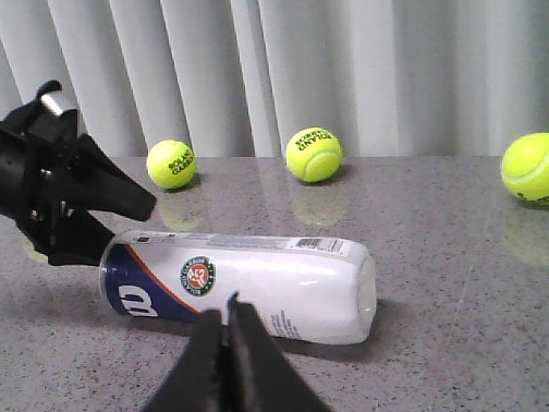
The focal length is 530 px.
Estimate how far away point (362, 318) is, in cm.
35.4
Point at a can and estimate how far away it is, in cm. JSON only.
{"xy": [307, 285], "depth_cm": 35.2}
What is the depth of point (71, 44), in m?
0.899
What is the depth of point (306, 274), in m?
0.355
